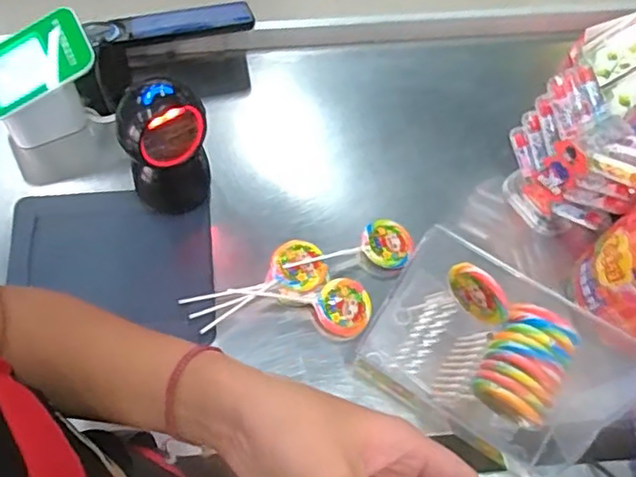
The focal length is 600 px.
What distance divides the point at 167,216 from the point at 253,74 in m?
0.25

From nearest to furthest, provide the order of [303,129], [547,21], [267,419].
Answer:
[267,419]
[303,129]
[547,21]

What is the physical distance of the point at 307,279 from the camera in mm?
656

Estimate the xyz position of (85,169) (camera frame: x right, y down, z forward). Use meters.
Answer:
(-0.295, -0.087, 0.739)

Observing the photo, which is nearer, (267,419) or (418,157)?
(267,419)

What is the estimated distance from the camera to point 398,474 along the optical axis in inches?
11.50

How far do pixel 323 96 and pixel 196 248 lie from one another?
11.21 inches

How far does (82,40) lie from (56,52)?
0.04 m

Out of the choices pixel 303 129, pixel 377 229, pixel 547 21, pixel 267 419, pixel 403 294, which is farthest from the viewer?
pixel 547 21

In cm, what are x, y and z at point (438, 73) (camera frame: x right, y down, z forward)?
(16.2, -22.5, 84.3)

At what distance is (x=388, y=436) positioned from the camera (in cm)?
28.7

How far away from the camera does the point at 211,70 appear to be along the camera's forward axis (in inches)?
32.82

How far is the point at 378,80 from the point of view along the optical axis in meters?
0.83

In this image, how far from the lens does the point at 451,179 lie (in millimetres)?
761

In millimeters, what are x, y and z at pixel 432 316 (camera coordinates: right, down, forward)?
(112, 77, 606)

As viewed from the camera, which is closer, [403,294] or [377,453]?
[377,453]

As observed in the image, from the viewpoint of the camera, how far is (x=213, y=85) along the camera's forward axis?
801 mm

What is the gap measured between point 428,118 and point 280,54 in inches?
8.77

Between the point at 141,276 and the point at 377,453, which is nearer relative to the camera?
the point at 377,453

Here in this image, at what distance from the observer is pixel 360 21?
85.2 centimetres

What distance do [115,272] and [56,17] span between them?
307mm

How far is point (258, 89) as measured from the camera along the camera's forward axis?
0.81 m

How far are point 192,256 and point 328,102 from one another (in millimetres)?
291
